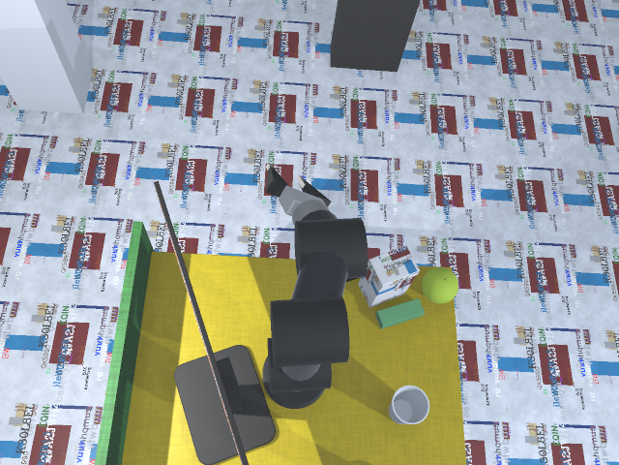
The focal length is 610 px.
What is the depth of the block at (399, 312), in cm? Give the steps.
Real span ≈ 11.2 cm
Opposite edges: (377, 320), (422, 306)
Span in pixels = √((422 - 377)² + (320 - 306)²) = 47 px
Depth = focal length · real span / span in pixels = 610 · 11.2 / 47 = 145.4 cm
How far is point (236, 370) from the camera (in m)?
1.341
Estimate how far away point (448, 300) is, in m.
1.410
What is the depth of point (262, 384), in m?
1.344
